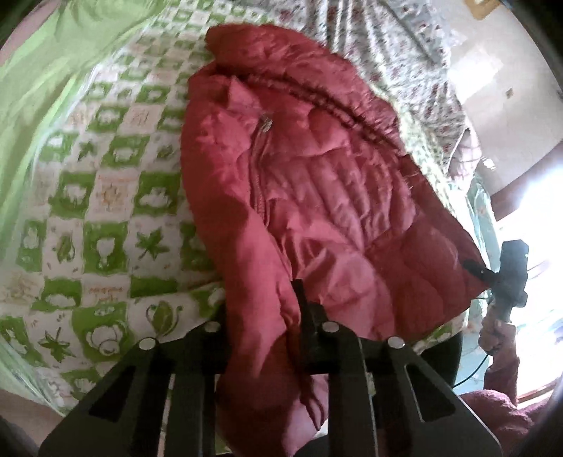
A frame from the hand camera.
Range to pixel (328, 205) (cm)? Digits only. 22
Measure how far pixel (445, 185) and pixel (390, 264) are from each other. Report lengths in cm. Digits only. 66
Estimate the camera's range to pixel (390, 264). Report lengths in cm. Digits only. 25
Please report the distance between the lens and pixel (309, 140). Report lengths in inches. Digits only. 10
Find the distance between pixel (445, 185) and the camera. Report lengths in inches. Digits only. 24
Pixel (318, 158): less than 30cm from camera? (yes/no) Yes
